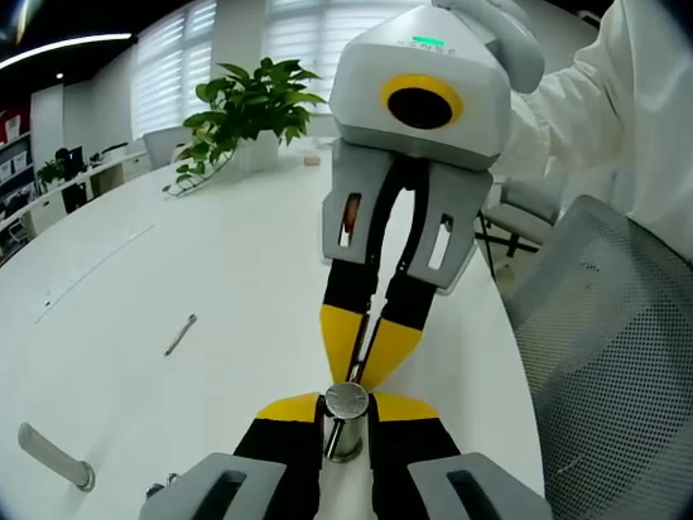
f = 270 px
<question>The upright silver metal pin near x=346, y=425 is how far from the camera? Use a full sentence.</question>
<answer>As far as I can tell, the upright silver metal pin near x=346, y=425 is 4.2 in from the camera.</answer>
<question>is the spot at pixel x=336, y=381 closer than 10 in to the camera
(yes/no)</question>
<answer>yes</answer>
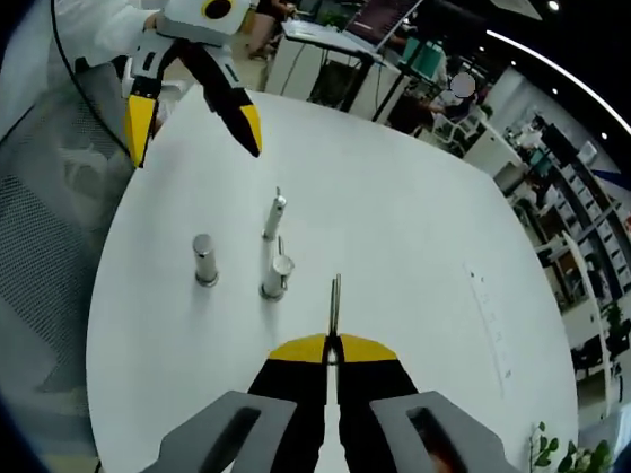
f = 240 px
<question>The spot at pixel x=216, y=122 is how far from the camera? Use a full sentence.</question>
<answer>As far as I can tell, the spot at pixel x=216, y=122 is 15.0 in from the camera.</answer>
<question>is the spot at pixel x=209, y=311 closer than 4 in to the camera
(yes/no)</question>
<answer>no</answer>
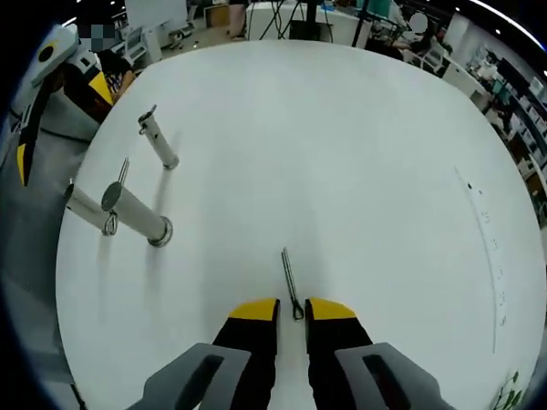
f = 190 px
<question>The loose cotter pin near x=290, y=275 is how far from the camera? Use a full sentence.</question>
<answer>As far as I can tell, the loose cotter pin near x=290, y=275 is 5.0 in from the camera.</answer>
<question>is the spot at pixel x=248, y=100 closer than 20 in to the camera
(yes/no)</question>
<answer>yes</answer>
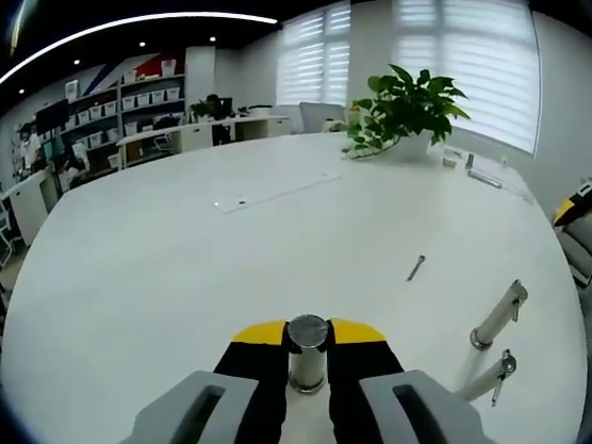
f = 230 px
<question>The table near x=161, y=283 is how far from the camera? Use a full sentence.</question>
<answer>As far as I can tell, the table near x=161, y=283 is 8.0 in from the camera.</answer>
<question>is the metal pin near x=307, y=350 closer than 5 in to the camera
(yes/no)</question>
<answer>yes</answer>
